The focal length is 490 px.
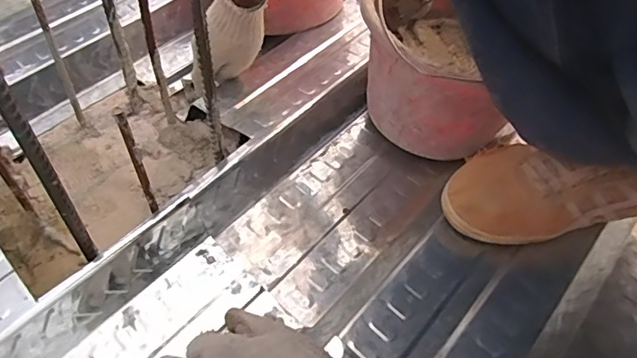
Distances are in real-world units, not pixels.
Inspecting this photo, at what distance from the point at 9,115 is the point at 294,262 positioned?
0.31 meters

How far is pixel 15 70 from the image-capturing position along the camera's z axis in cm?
62.3

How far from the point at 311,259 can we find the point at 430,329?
14.3 cm

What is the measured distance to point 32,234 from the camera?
1.772 feet

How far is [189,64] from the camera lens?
708 millimetres

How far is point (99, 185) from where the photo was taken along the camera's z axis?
1.871 feet

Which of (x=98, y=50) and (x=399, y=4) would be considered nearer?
(x=399, y=4)

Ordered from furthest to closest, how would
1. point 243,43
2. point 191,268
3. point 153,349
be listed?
point 243,43, point 191,268, point 153,349

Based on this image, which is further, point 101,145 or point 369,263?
point 101,145

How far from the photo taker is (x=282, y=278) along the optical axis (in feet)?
1.73

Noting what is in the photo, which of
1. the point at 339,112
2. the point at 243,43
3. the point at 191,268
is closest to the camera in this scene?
the point at 191,268

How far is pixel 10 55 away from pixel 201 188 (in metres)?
0.37

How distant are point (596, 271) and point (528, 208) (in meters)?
0.14

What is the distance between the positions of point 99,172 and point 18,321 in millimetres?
205

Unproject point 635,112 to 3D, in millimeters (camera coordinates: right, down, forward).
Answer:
(234, -51, 383)

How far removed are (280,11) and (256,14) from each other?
12.3 centimetres

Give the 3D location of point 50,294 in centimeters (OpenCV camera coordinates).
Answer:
(-24.6, 10.5, 44.1)

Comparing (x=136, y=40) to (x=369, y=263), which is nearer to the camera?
(x=369, y=263)

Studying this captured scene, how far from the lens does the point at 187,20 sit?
75.1 centimetres

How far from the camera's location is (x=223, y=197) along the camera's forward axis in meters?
0.55

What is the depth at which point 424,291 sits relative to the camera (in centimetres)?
47.8

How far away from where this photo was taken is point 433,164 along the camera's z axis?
0.62m

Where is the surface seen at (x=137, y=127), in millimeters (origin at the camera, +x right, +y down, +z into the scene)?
(-246, -70, 642)
